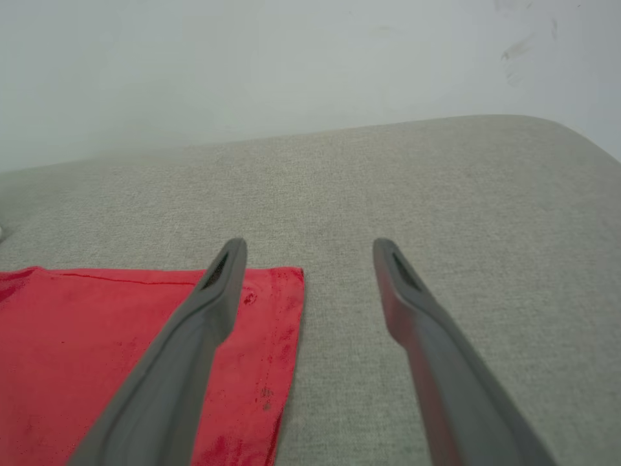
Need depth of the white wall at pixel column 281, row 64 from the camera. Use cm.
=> 48.5
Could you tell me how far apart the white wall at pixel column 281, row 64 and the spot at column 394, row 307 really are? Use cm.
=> 49.5
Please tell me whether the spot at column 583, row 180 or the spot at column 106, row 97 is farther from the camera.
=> spot at column 106, row 97
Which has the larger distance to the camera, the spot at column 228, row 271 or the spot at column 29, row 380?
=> spot at column 29, row 380
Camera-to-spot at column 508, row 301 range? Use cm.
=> 18.7
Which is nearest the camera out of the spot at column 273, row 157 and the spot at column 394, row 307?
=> spot at column 394, row 307
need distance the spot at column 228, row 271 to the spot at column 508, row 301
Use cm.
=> 17.3
